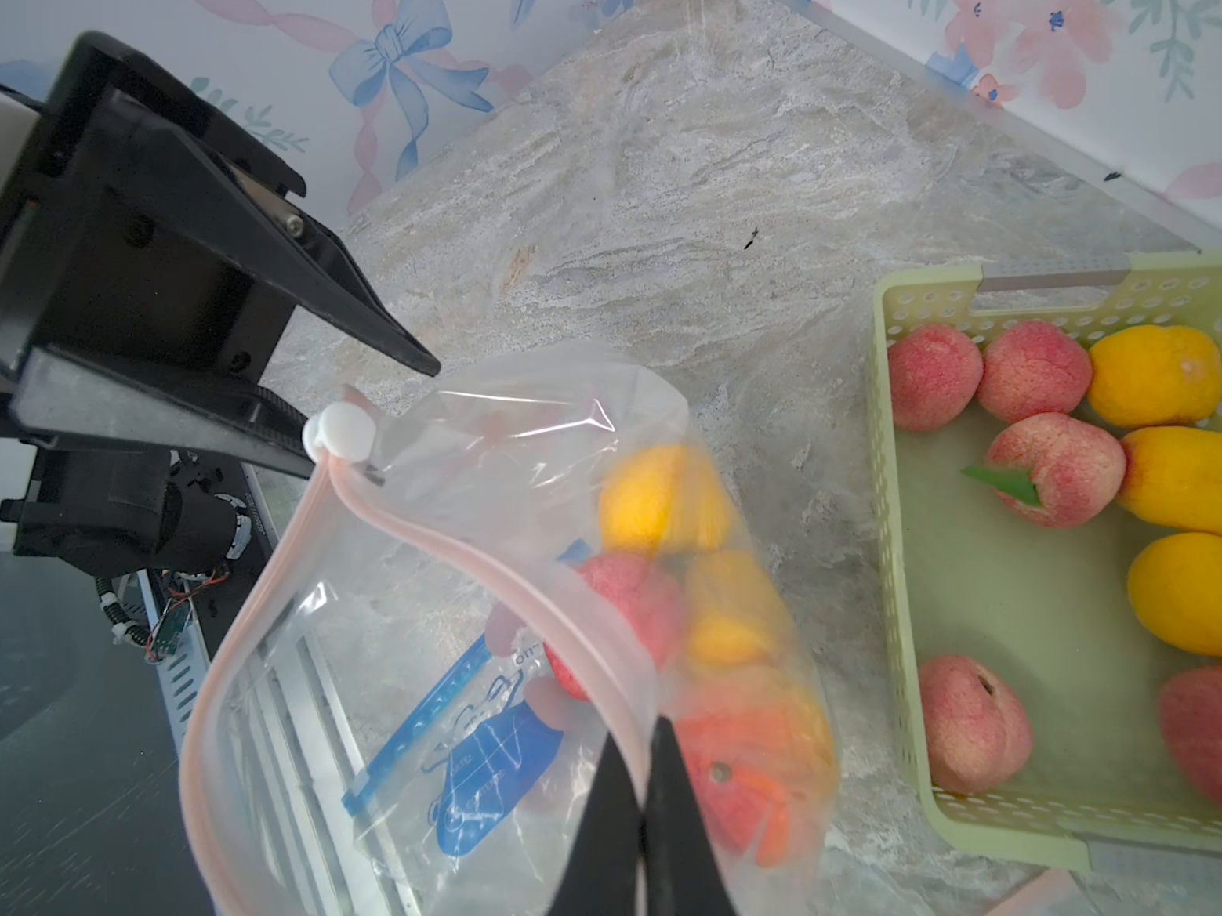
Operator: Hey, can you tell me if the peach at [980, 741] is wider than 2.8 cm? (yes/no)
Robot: yes
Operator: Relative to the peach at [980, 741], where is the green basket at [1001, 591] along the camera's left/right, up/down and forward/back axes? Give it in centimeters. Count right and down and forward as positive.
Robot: (6.0, -5.3, 7.3)
